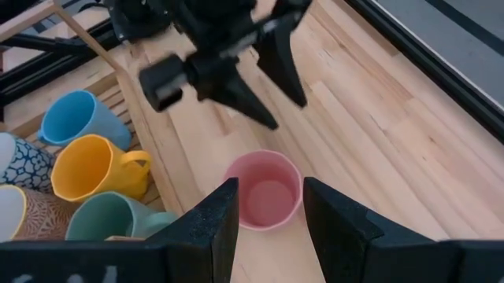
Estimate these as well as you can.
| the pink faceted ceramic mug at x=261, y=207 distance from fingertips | 0.252 m |
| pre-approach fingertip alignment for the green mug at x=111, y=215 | Left by 0.187 m, then down by 0.143 m |
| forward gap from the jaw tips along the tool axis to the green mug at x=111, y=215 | 0.173 m |
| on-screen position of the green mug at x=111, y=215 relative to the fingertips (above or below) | Below |
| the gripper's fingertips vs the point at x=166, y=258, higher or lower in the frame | Higher |
